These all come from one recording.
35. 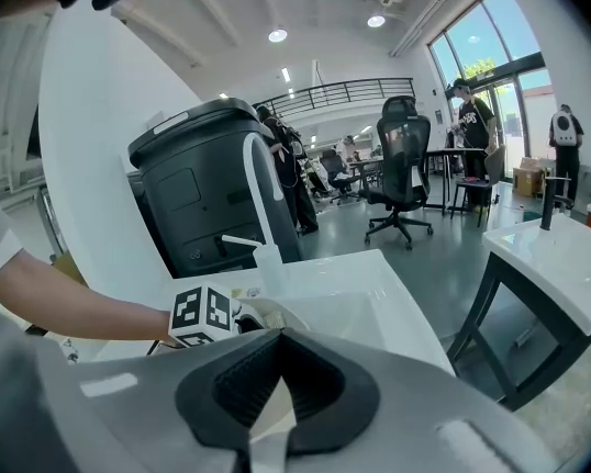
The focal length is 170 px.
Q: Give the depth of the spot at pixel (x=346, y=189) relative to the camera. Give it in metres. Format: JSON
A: {"estimate_m": 3.33}
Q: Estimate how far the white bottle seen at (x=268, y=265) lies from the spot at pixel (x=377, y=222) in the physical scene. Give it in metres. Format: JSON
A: {"estimate_m": 1.70}
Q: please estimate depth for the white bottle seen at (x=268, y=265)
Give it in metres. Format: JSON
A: {"estimate_m": 0.33}
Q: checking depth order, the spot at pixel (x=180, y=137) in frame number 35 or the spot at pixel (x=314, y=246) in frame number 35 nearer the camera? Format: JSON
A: {"estimate": "spot at pixel (x=180, y=137) in frame number 35"}
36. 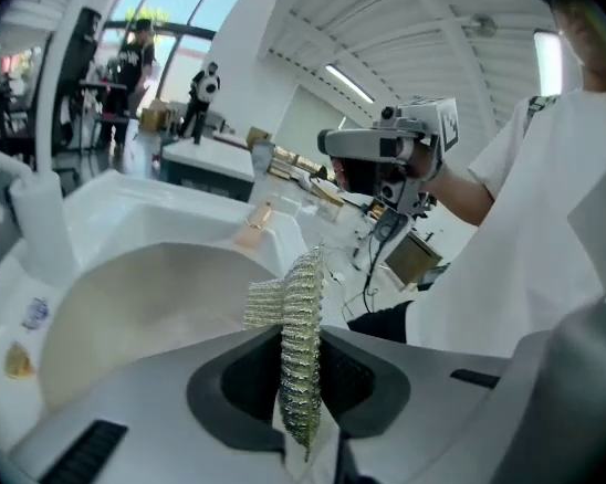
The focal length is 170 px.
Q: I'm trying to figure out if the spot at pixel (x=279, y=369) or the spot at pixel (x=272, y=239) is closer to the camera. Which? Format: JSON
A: {"estimate": "spot at pixel (x=279, y=369)"}
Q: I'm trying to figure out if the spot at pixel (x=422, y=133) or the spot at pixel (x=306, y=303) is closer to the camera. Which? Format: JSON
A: {"estimate": "spot at pixel (x=306, y=303)"}
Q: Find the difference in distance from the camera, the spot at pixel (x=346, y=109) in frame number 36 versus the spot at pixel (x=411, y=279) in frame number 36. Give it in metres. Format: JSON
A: {"estimate_m": 1.89}
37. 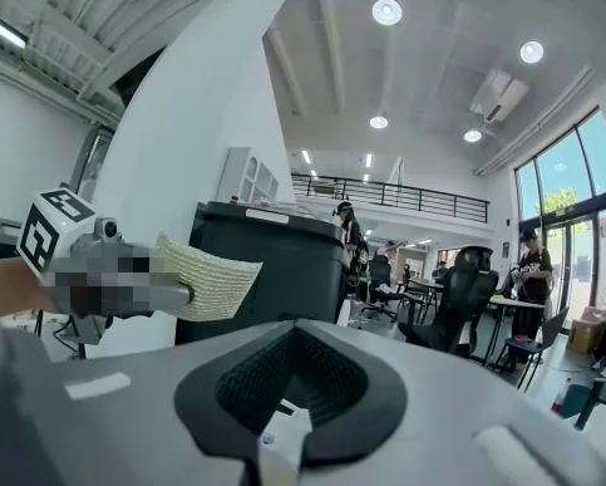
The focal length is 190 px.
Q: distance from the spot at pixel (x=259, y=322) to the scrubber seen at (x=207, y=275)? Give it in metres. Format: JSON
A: {"estimate_m": 0.44}
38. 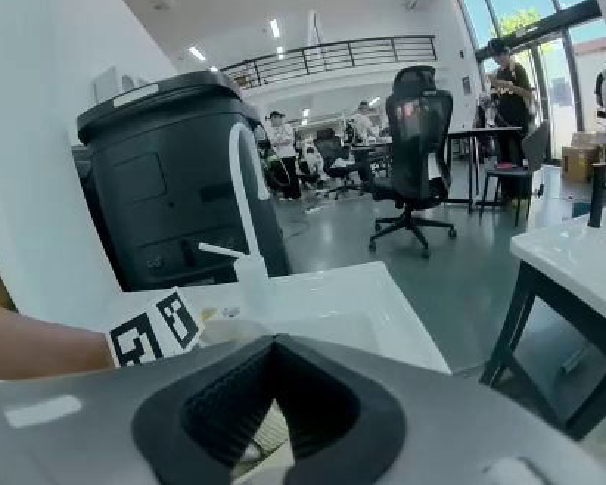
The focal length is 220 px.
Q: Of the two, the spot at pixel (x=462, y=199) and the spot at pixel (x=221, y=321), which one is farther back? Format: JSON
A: {"estimate": "spot at pixel (x=462, y=199)"}
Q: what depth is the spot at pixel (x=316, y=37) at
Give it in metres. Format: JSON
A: {"estimate_m": 4.10}
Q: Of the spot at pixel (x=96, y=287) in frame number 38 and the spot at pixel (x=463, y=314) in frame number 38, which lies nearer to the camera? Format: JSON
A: {"estimate": "spot at pixel (x=96, y=287) in frame number 38"}
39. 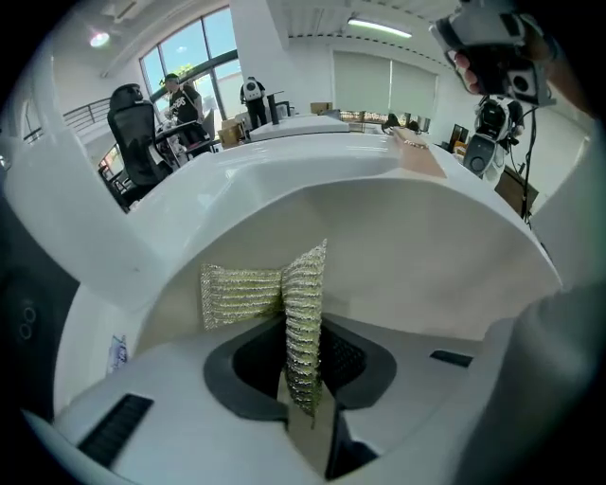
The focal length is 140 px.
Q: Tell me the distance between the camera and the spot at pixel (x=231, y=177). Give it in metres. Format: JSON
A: {"estimate_m": 0.17}
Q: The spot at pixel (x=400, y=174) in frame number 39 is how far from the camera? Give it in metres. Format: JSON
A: {"estimate_m": 0.10}
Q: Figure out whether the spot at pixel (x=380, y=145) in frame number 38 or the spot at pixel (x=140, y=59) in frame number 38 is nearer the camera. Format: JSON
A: {"estimate": "spot at pixel (x=140, y=59) in frame number 38"}
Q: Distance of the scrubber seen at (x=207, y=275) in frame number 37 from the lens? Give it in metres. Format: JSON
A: {"estimate_m": 0.17}
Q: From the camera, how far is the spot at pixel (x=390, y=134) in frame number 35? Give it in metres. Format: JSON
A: {"estimate_m": 0.98}
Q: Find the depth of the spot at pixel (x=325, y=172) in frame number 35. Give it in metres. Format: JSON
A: {"estimate_m": 3.25}
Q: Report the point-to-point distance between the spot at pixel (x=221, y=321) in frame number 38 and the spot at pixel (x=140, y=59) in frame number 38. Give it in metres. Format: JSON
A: {"estimate_m": 2.81}
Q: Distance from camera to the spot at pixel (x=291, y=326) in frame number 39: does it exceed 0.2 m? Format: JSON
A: {"estimate": false}
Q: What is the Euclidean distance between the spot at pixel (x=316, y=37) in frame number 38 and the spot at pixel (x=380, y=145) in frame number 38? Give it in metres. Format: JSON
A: {"estimate_m": 3.55}
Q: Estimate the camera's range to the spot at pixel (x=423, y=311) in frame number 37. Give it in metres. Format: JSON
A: {"estimate_m": 3.00}
